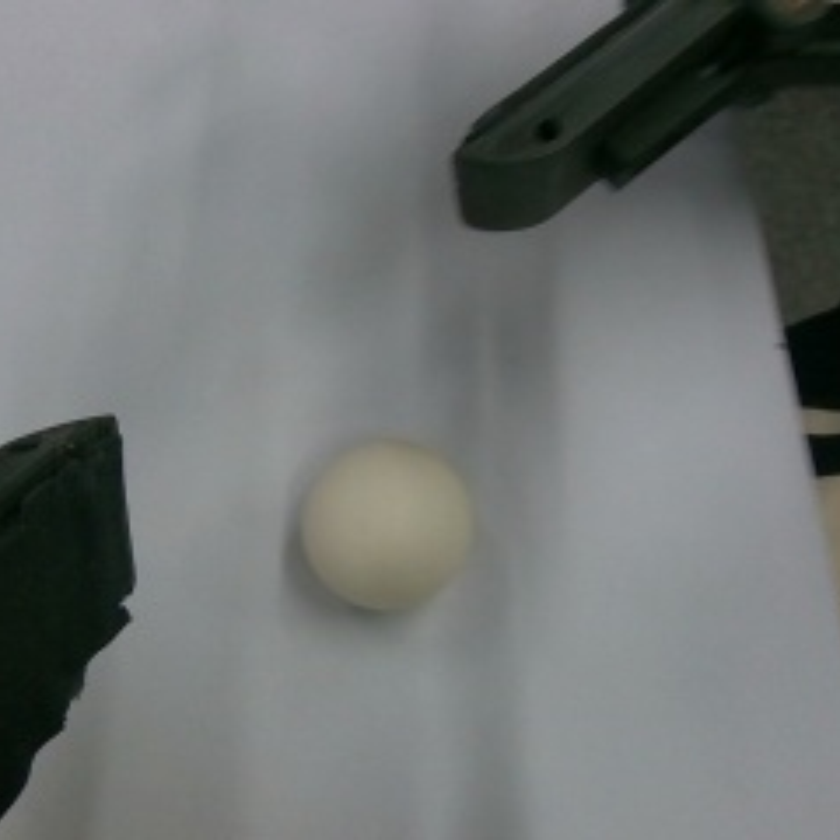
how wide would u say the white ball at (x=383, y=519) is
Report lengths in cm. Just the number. 3.9
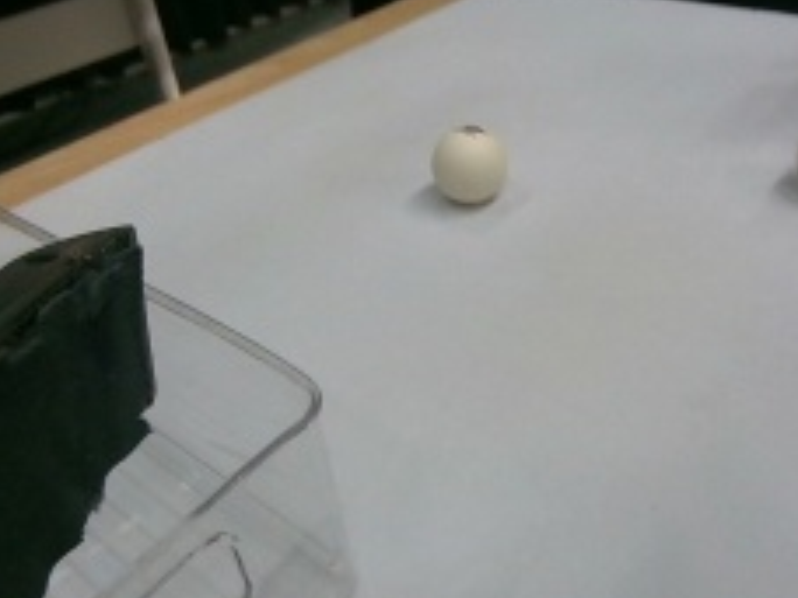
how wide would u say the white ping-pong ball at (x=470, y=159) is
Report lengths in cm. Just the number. 3.8
